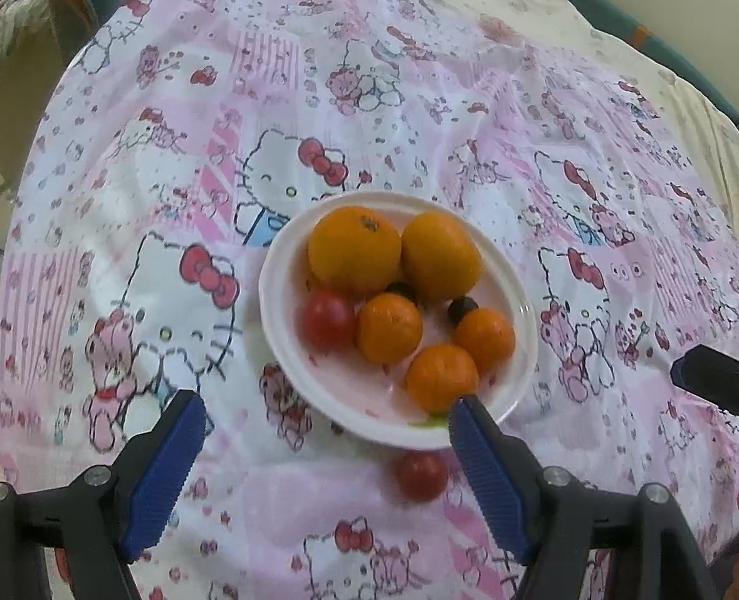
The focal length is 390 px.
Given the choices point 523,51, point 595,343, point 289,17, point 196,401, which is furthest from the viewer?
point 523,51

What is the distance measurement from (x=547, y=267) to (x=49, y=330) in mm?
399

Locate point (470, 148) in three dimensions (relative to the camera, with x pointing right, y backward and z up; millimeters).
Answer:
(107, -367, 154)

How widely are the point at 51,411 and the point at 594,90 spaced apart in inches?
36.36

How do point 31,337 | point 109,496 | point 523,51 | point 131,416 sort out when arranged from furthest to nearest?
point 523,51, point 31,337, point 131,416, point 109,496

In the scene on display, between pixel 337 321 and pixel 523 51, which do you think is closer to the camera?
pixel 337 321

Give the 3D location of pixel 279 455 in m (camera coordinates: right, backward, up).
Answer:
(-0.049, -0.200, -0.088)

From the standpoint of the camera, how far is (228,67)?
33.5cm

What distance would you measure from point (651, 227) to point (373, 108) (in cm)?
37.8

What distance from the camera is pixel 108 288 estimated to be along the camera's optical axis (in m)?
0.202

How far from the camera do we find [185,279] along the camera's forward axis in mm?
213

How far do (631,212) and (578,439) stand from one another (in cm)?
29.9

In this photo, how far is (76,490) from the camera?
57 mm

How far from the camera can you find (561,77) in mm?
554

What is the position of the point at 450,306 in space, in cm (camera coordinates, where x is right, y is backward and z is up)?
(6.0, -27.9, -0.5)

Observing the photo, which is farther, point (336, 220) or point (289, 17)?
point (289, 17)

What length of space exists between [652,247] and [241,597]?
499 mm

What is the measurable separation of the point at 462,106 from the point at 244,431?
43.6 centimetres

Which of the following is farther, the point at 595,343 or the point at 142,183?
the point at 595,343

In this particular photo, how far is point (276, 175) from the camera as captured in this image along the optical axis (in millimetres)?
298

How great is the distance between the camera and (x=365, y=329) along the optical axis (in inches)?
9.18

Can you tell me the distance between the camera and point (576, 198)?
39.6 centimetres

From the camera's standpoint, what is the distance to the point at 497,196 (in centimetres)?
36.4
